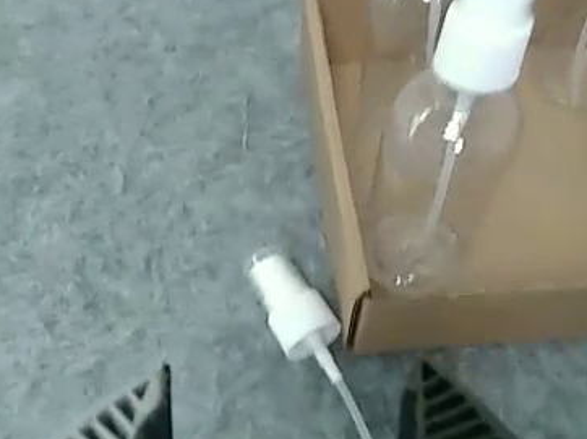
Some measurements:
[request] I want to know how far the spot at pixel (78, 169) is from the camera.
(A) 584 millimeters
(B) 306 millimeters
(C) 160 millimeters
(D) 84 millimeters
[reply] B
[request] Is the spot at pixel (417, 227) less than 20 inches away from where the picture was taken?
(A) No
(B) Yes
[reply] B
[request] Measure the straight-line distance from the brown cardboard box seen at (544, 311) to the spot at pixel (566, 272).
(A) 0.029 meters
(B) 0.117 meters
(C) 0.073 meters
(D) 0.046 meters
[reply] D
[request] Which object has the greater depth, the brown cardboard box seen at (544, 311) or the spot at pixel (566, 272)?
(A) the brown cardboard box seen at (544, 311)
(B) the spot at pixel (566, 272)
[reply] B
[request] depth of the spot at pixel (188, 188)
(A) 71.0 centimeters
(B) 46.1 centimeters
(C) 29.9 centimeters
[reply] C
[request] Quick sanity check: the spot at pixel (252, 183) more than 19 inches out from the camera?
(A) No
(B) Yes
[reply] A
